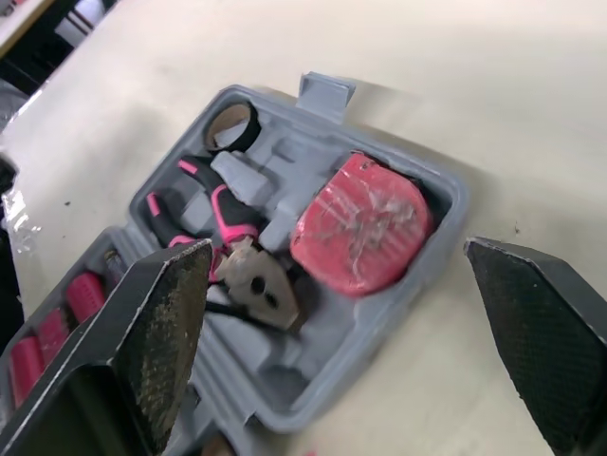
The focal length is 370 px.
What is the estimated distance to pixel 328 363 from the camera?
14.0 centimetres

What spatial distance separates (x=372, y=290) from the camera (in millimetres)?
139

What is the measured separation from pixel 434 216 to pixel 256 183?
97 mm

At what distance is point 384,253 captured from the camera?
0.463ft

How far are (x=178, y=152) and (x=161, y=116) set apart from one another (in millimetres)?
118

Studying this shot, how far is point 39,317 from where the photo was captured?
0.253m

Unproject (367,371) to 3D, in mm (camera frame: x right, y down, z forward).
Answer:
(26, 57, 147)

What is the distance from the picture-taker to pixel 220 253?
0.193 meters

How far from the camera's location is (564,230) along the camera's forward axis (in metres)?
0.133

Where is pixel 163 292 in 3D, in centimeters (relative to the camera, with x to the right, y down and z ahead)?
(-2.6, 1.2, 6.9)

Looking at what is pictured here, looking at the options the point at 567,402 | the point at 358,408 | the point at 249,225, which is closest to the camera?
the point at 567,402

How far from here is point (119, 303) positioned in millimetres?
63

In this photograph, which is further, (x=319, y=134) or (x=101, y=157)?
(x=101, y=157)

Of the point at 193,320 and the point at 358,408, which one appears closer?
the point at 193,320

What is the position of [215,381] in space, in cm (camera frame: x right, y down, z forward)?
(-3.7, 6.5, 15.7)

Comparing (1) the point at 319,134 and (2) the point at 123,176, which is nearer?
(1) the point at 319,134

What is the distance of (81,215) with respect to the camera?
349 millimetres

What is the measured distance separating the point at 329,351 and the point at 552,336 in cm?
10.2

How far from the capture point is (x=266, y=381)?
0.151m

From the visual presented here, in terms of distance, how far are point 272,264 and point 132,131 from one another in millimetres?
273

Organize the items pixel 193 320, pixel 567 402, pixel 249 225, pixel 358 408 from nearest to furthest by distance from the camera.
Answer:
pixel 567 402, pixel 193 320, pixel 358 408, pixel 249 225

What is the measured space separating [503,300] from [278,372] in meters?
0.102

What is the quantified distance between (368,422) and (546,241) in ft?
0.310
